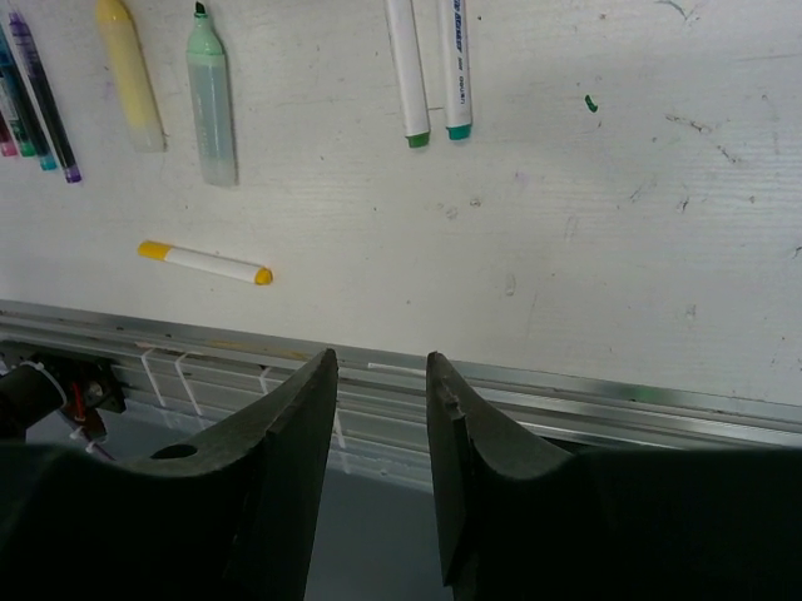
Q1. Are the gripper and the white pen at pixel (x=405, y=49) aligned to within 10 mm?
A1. no

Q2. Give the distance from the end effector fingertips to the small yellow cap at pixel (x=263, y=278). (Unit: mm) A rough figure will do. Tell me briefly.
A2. Close to 224 mm.

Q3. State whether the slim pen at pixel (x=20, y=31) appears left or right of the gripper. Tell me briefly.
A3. Left, that's it.

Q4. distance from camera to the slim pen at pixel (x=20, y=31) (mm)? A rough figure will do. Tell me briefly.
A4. Close to 336 mm.

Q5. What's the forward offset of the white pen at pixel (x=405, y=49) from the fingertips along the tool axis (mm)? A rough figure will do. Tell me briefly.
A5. 169 mm forward.

